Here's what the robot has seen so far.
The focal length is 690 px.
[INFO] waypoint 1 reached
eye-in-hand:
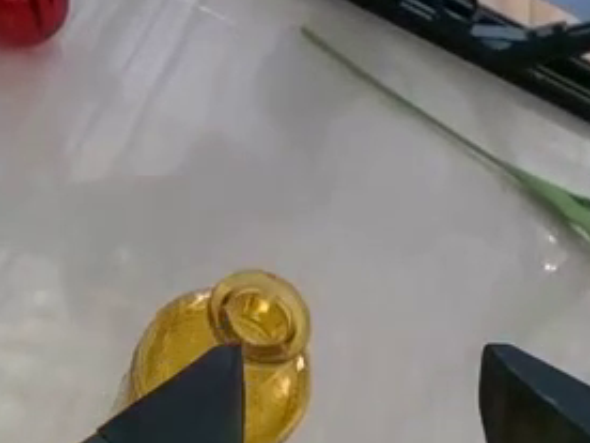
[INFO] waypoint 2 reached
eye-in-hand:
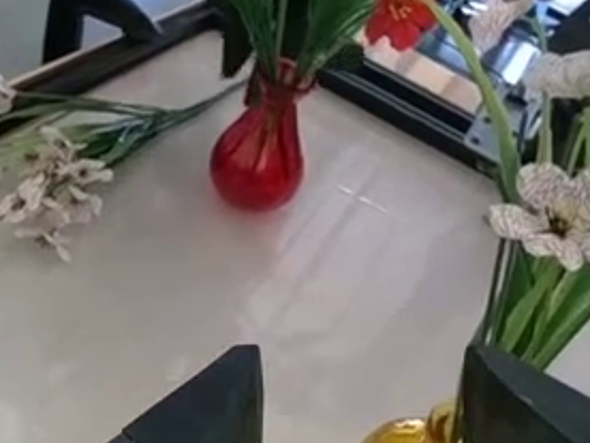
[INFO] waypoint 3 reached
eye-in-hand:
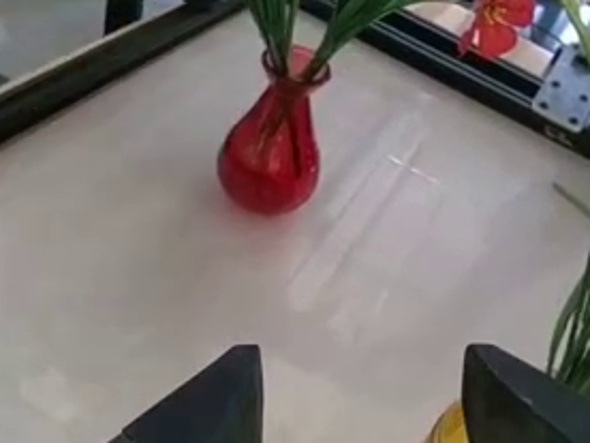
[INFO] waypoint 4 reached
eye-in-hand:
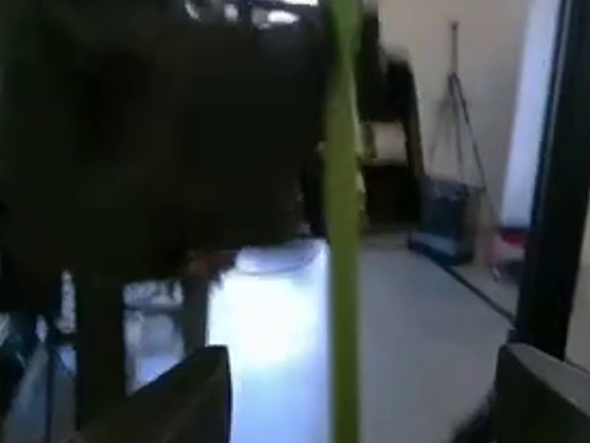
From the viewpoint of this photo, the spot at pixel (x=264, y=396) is 2.926 meters away.
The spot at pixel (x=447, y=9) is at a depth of 4.951 meters.
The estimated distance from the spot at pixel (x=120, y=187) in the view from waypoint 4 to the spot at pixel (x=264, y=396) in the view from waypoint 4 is 2.881 meters.
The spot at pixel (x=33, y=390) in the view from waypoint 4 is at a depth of 2.358 meters.
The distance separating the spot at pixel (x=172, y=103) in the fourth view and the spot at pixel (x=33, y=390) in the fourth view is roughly 2.460 meters.
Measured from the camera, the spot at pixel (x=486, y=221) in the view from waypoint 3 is 0.537 meters away.
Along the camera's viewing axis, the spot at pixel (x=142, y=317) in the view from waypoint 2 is 0.414 meters out.
